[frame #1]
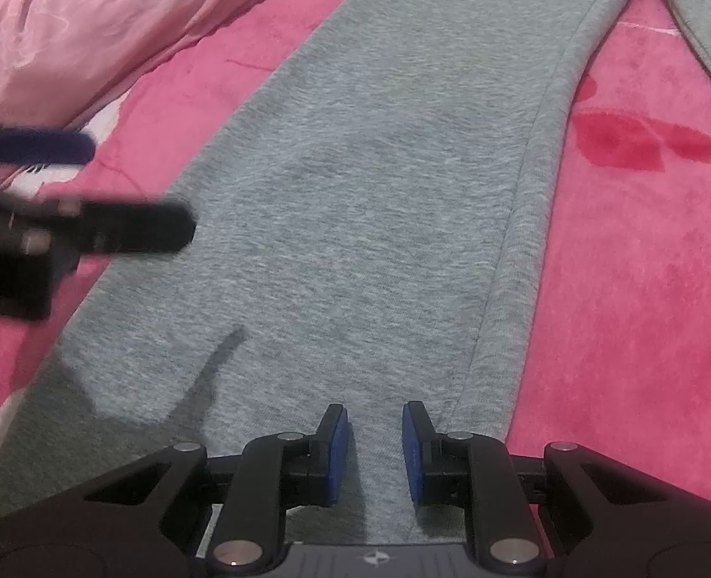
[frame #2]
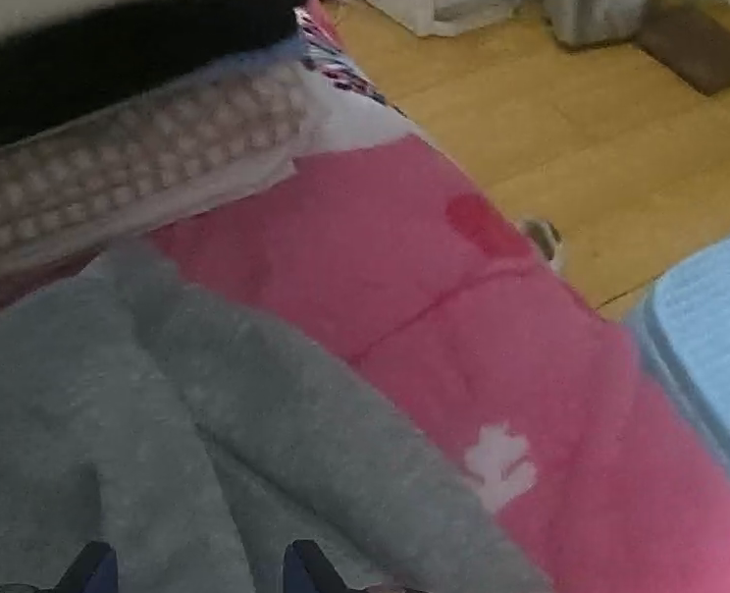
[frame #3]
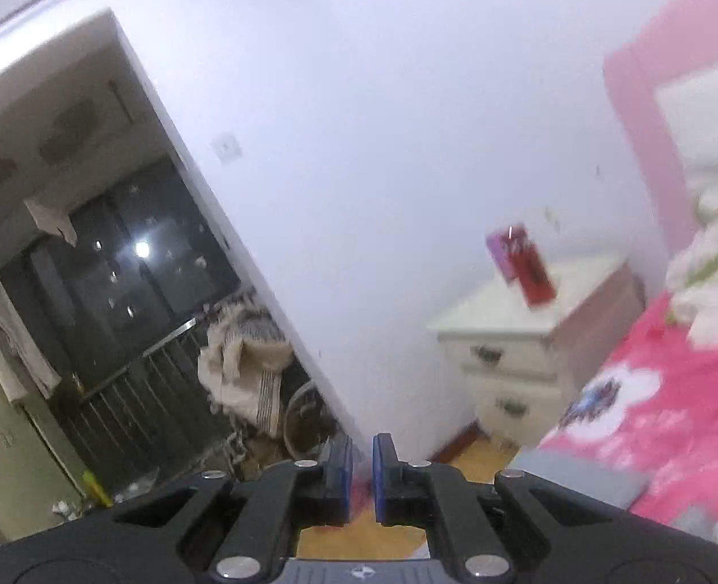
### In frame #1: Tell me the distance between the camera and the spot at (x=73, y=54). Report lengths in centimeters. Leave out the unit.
34.0

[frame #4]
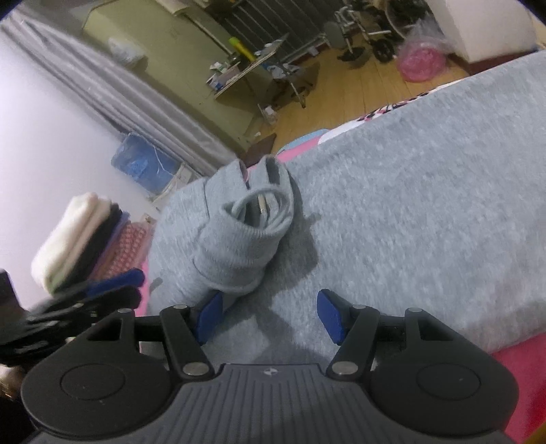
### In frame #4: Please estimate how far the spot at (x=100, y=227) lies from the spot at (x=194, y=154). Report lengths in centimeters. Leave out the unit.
111.2

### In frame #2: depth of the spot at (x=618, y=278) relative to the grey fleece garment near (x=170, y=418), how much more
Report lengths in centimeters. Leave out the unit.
71.2

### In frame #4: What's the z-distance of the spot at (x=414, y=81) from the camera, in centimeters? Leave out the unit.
97.3

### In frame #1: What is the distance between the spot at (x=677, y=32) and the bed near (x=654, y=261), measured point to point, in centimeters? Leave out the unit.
23.9

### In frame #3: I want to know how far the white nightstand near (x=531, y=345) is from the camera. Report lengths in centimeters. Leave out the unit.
93.8

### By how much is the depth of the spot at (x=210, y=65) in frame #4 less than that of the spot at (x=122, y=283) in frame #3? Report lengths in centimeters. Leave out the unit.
125.4

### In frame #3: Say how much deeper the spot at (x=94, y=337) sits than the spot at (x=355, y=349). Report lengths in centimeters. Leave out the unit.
129.5

